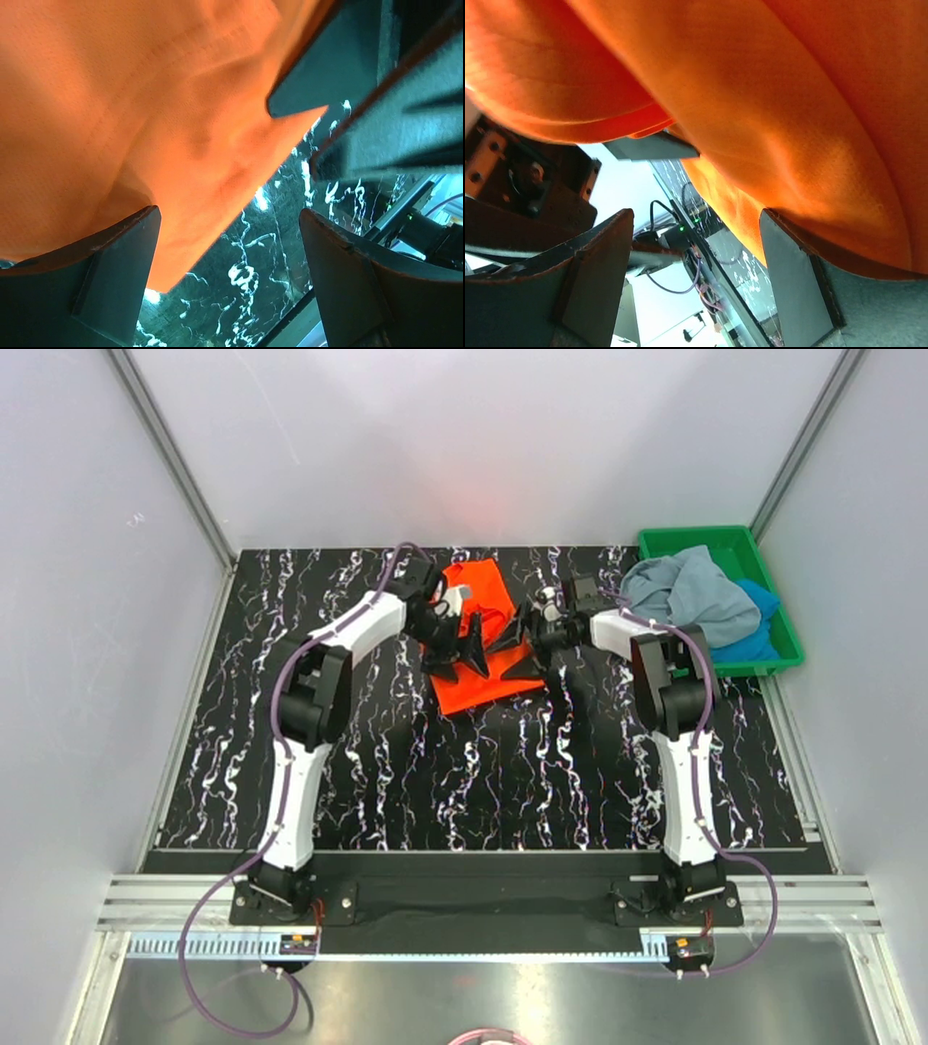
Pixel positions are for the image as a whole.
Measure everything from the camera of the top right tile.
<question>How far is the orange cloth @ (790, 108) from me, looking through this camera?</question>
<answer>Somewhere near 7.9 centimeters.</answer>
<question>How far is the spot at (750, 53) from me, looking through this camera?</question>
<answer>Somewhere near 7.5 centimeters.</answer>
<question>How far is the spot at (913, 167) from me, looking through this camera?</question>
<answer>Somewhere near 7.1 centimeters.</answer>
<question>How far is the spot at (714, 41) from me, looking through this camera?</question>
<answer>Somewhere near 7.6 centimeters.</answer>
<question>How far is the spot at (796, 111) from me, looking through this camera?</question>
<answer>Somewhere near 7.8 centimeters.</answer>
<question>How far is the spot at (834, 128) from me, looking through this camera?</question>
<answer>Somewhere near 7.5 centimeters.</answer>
